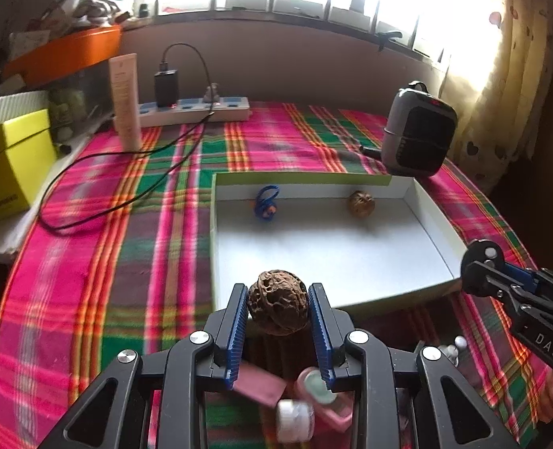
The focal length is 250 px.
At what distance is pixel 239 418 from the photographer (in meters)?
0.116

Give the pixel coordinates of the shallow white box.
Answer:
(330, 252)

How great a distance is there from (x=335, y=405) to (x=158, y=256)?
0.178 meters

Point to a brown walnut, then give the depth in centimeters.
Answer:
(278,306), 10.3 centimeters

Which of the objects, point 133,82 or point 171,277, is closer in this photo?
point 171,277

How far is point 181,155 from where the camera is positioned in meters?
0.307

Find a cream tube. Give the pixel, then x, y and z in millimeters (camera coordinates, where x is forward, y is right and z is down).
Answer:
[127,101], at (254, -201, -166)

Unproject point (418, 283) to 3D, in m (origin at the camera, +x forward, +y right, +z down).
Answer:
(0.202, 0.136, 0.056)

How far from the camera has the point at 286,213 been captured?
246 mm

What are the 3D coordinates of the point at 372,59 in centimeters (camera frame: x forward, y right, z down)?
(51.1, 25.5, -44.3)

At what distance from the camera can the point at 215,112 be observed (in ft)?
1.262

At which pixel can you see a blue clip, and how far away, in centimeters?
(266, 207), 22.6 centimeters

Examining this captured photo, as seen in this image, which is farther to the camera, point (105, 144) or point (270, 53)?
point (270, 53)

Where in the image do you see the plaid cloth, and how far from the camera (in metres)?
(119, 276), 0.173 metres

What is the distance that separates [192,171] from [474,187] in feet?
1.723

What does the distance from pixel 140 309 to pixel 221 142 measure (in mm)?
258

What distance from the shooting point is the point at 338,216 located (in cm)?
25.3

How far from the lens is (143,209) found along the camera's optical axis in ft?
0.751

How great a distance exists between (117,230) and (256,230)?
0.141 metres

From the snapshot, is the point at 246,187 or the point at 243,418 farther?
the point at 246,187

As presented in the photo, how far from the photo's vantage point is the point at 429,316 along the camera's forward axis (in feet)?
0.586

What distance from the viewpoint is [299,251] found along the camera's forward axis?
0.215m
